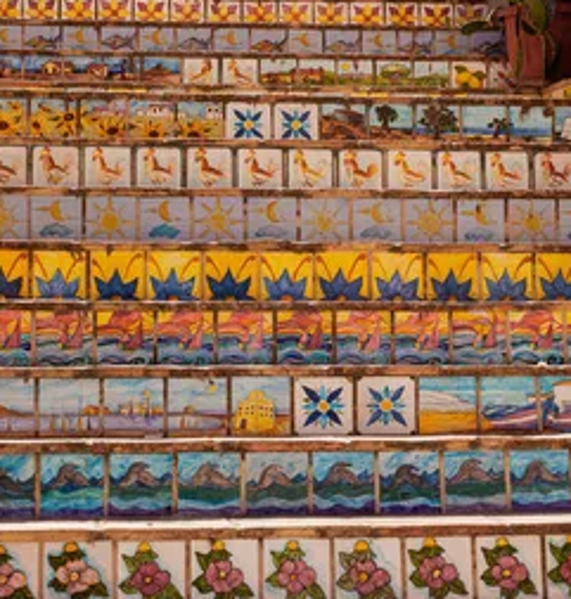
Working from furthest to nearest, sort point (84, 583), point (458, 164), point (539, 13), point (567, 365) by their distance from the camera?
point (539, 13), point (458, 164), point (567, 365), point (84, 583)

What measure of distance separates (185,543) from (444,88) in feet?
10.6

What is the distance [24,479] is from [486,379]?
1.17m

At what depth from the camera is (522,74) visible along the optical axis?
632 cm

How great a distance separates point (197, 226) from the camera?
4578 millimetres

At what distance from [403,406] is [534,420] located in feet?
1.07

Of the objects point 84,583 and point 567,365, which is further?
point 567,365

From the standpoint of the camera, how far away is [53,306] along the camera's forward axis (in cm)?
398

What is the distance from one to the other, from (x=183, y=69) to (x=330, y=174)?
157cm

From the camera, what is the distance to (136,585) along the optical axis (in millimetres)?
3316

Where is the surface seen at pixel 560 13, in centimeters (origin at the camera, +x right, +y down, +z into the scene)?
(109, -114, 623)

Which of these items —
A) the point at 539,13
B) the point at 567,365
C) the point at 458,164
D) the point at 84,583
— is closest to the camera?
the point at 84,583

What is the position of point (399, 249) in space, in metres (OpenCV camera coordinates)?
(0.31, -0.14, 4.32)

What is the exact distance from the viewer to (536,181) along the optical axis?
16.0ft

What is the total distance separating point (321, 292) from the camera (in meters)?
4.30

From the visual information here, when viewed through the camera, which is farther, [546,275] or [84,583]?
[546,275]

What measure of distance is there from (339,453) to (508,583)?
0.48 m

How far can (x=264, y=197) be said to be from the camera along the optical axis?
4.58m

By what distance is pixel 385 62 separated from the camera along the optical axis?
643 cm

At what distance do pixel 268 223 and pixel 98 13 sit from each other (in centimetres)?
252

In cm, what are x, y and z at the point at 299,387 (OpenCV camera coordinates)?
(3, 21, 383)

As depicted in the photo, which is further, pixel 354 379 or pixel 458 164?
pixel 458 164

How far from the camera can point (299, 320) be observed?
4.07 m
